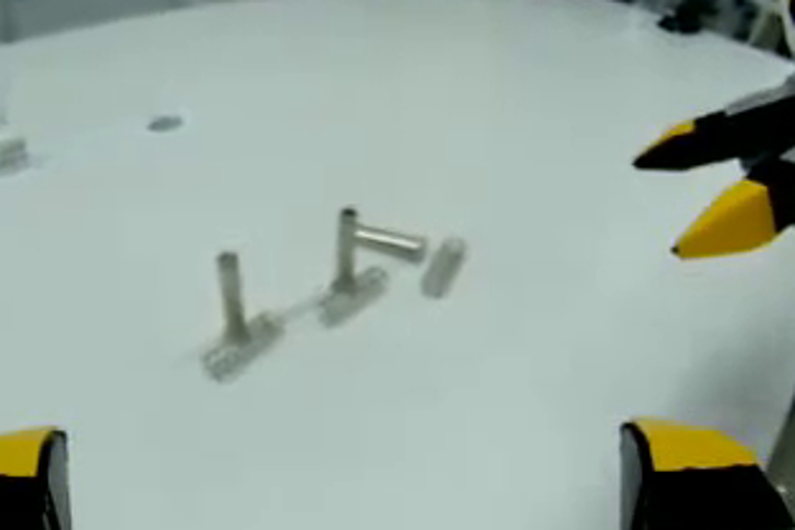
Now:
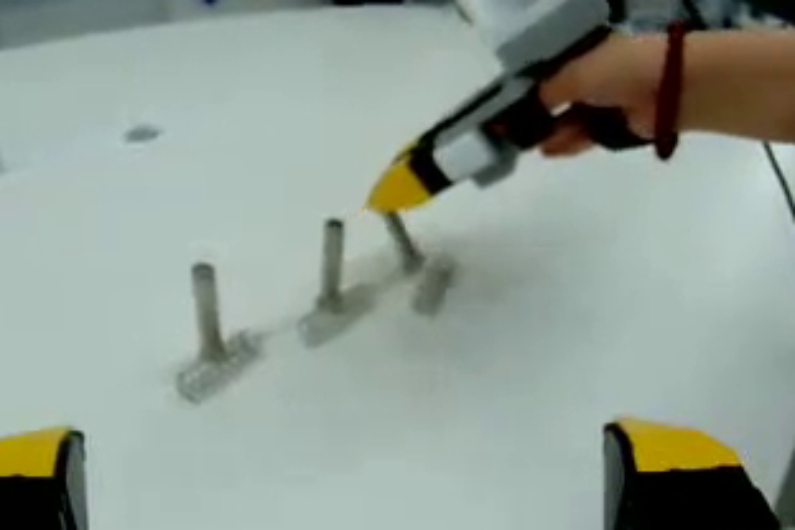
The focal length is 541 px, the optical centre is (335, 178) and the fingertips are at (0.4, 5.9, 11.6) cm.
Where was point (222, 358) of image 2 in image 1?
[245, 339]
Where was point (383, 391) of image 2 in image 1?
[395, 369]
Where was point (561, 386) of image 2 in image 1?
[564, 368]
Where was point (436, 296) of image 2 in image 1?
[446, 279]
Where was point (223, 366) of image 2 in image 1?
[246, 347]
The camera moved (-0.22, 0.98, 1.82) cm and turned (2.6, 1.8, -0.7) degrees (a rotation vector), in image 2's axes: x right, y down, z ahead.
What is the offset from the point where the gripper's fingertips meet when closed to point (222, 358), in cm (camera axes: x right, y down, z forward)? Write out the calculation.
Match in image 1: (245, 339)
Lens distortion: small
Corrected for the turn = (245, 339) rotated by (-2.6, -1.8, 0.7) degrees = (224, 366)
Parallax in y = 366 - 358 = 8 px, too small to triangulate
Depth by eye ~ 27.7 cm
Right of the camera ~ -6.1 cm
Down from the camera ~ 9.7 cm
Offset = (right, down, depth) - fingertips = (-6.1, 9.7, 27.7) - (0.4, 5.9, 11.6) = (-6.5, 3.8, 16.1) cm
Between the fingers? no
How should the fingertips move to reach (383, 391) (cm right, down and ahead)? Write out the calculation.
Match in image 1: (395, 369)
Lens distortion: small
Corrected for the turn = (395, 369) rotated by (-2.6, -1.8, 0.7) degrees = (376, 397)
Parallax in x = 376 - 383 = -7 px, too small to triangulate
Depth by eye ~ 26.4 cm
Right of the camera ~ 2.5 cm
Down from the camera ~ 11.0 cm
Offset = (right, down, depth) - fingertips = (2.5, 11.0, 26.4) - (0.4, 5.9, 11.6) = (2.1, 5.1, 14.8) cm
Between the fingers? no
